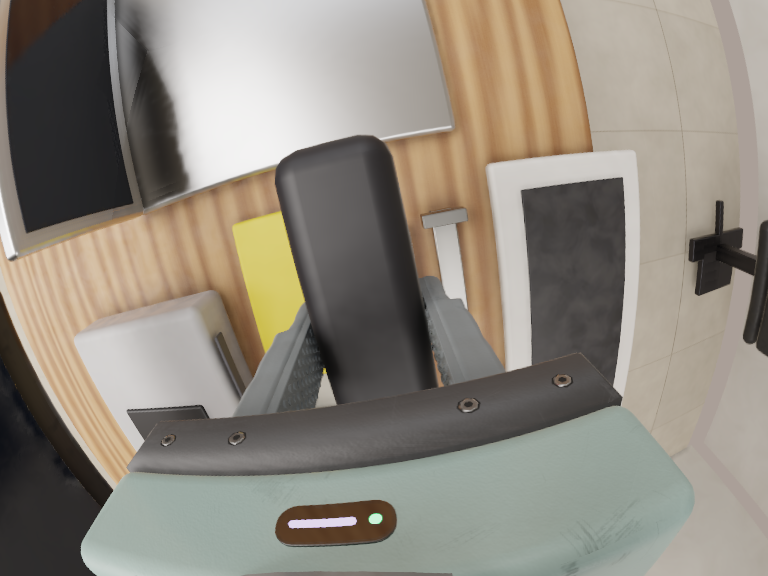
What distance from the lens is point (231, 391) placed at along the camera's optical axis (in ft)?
1.51

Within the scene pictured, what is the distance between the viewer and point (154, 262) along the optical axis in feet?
1.57

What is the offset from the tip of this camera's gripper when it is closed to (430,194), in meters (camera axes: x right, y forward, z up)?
(0.068, 0.271, 0.137)

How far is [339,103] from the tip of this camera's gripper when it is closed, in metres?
0.33

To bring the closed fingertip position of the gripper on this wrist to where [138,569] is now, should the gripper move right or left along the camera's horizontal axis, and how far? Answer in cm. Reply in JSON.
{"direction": "left", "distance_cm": 3.5}

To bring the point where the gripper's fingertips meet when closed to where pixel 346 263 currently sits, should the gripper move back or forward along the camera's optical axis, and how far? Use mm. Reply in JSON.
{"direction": "back", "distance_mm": 52}

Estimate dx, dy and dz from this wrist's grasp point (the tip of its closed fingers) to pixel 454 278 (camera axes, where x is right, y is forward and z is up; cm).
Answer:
(10.4, 29.7, 2.4)

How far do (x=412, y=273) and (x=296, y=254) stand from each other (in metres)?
0.05

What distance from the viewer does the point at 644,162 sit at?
3.770 ft

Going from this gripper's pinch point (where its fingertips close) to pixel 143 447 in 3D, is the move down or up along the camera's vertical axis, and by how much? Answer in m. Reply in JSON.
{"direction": "down", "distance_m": 0.029}

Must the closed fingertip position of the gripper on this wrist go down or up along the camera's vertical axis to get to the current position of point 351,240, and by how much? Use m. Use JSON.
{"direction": "up", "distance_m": 0.029}

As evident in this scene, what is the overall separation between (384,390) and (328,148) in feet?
0.34

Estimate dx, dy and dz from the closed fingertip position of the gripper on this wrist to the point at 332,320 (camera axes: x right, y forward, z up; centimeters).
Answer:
(-1.5, -4.6, -0.2)

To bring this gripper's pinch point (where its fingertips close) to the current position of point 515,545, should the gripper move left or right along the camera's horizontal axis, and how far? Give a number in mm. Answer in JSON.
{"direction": "right", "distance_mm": 23}

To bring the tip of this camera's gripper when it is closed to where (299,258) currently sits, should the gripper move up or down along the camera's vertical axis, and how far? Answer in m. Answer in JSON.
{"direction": "up", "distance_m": 0.023}

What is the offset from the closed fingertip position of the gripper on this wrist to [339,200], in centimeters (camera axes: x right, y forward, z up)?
(-1.1, -5.8, 4.4)

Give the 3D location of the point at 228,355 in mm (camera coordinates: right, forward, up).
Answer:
(-220, 456, -95)

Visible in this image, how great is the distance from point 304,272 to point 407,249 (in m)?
0.04

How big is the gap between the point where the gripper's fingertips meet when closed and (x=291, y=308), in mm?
311

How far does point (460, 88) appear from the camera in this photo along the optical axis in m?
0.41
